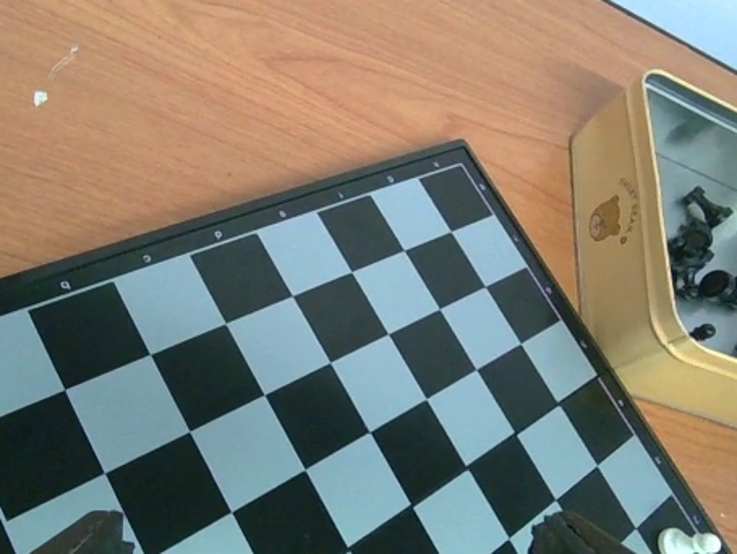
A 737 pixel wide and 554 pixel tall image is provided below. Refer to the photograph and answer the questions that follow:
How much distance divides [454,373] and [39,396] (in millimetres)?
165

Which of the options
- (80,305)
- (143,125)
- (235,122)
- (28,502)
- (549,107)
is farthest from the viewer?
(549,107)

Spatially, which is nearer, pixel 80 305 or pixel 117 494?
pixel 117 494

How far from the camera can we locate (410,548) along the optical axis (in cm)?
23.2

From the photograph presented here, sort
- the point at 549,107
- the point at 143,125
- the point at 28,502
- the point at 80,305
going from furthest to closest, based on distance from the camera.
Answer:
the point at 549,107 > the point at 143,125 > the point at 80,305 > the point at 28,502

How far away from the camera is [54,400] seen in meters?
0.20

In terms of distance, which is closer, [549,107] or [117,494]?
[117,494]

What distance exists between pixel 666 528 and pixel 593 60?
0.33 meters

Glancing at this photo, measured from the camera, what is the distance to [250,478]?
21.8 cm

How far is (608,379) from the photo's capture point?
1.039ft

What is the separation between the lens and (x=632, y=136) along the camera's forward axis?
365 millimetres

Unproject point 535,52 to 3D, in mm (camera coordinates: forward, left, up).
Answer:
(444, -111, 150)

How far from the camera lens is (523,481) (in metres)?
0.27

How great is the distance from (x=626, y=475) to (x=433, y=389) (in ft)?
0.34

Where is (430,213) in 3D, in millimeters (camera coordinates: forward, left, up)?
(313, -29, 30)

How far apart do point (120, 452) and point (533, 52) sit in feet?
1.22

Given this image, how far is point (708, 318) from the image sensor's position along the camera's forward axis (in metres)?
0.40

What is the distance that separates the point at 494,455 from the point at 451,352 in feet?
0.16

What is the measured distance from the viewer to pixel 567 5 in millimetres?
490

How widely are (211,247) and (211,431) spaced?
0.246 ft

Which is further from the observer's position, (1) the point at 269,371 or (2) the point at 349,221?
(2) the point at 349,221

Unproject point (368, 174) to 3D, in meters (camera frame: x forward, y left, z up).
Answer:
(0.307, 0.000, 0.049)

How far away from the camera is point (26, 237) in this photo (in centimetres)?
23.8
